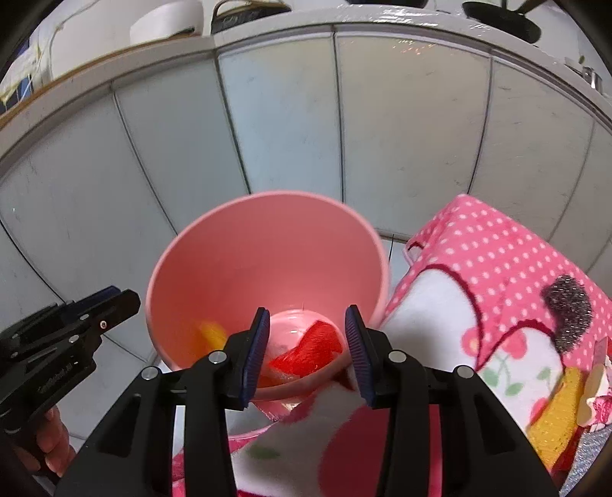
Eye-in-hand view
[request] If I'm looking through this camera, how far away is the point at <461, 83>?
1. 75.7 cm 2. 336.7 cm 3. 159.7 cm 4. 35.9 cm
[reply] 4
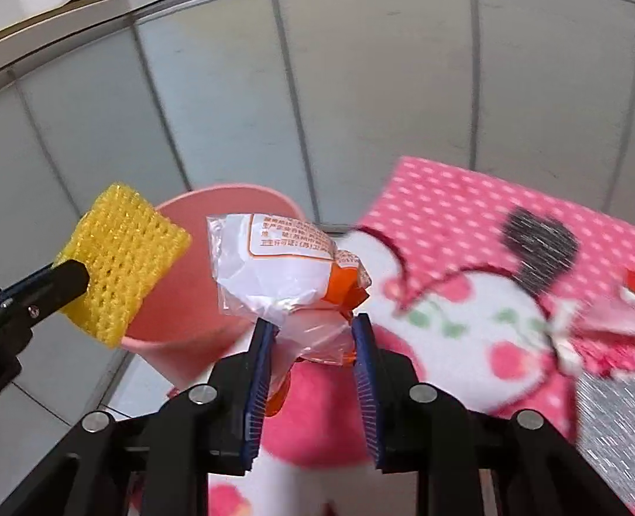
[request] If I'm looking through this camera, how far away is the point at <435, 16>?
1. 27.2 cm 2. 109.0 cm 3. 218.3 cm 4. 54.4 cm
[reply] 4
